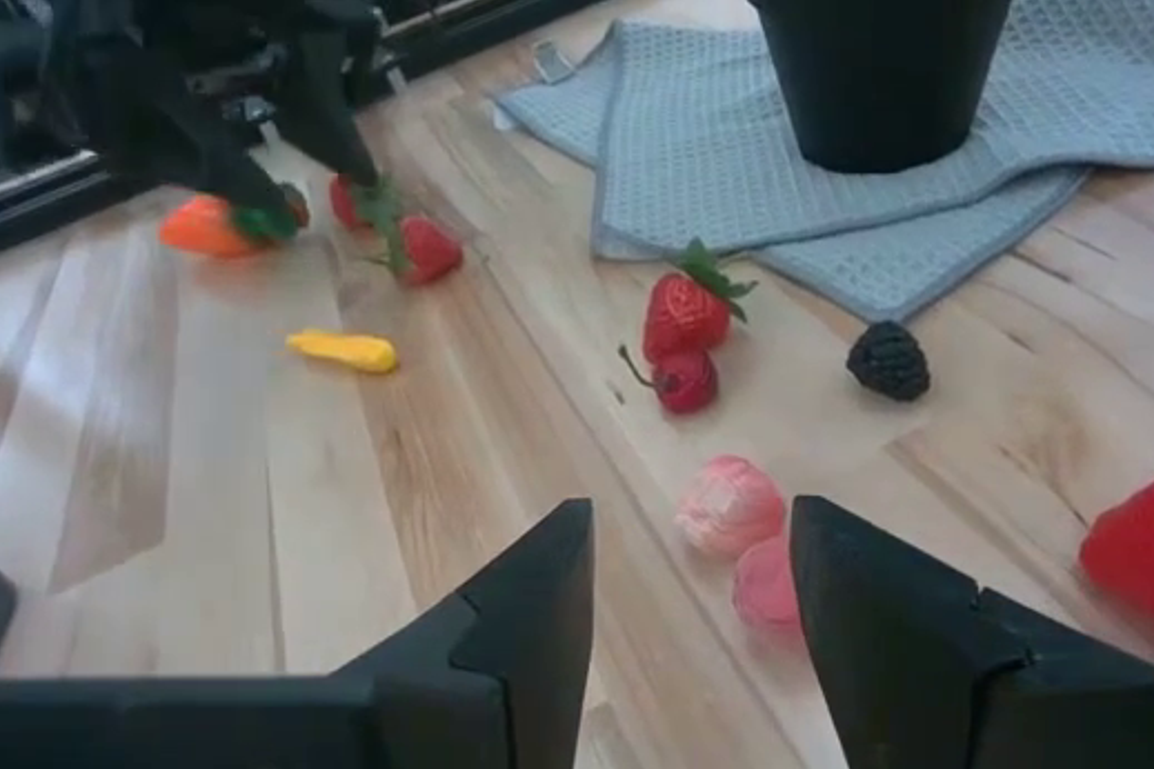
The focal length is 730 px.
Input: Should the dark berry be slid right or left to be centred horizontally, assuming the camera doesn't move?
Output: Left
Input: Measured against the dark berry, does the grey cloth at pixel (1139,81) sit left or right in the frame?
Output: Right
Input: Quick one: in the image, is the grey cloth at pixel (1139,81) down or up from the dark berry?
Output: Up
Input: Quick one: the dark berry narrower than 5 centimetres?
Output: Yes
